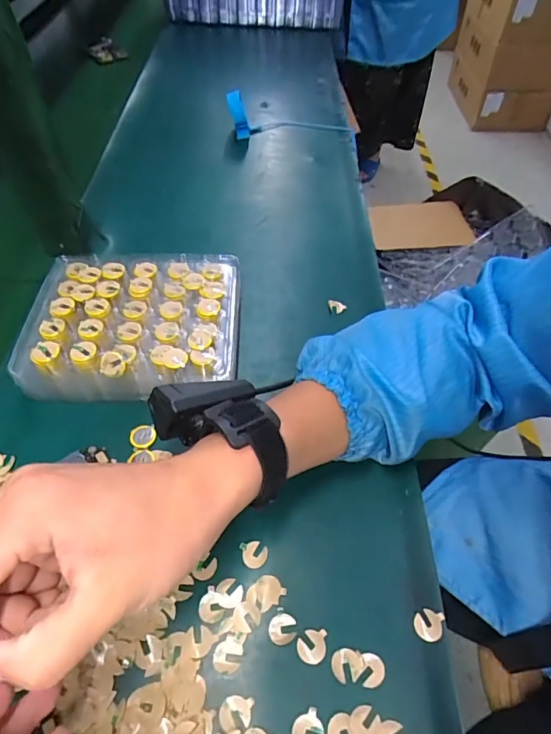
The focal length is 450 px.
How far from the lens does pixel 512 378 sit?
1.012ft

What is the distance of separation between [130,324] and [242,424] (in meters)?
0.169

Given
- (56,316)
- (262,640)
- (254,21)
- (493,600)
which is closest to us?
(262,640)

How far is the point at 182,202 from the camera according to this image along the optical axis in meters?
0.589

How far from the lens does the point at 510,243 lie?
2.037 feet

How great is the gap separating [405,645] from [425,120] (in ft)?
7.832

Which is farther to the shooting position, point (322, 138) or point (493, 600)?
point (322, 138)

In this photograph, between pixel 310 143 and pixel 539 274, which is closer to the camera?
pixel 539 274

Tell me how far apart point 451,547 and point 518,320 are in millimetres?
296

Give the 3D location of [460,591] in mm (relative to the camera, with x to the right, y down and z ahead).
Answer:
(198, 240, 473)

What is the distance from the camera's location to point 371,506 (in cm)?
32.8

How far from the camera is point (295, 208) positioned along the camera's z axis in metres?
0.585

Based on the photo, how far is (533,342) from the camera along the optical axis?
29.2 centimetres

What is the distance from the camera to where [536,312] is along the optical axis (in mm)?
288

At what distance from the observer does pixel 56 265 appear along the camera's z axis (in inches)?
16.33

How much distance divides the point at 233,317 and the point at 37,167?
217mm

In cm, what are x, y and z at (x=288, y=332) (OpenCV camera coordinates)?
(1.2, -3.3, 43.1)

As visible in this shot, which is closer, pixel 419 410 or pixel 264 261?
pixel 419 410

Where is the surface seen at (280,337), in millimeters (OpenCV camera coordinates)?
(4, -28, 426)

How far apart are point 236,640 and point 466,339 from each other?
255 millimetres

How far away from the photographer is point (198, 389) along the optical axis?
30.1cm

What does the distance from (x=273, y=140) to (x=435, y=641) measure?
661 mm

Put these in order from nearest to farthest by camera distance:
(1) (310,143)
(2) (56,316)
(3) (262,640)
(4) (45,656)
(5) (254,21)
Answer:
(4) (45,656), (3) (262,640), (2) (56,316), (1) (310,143), (5) (254,21)
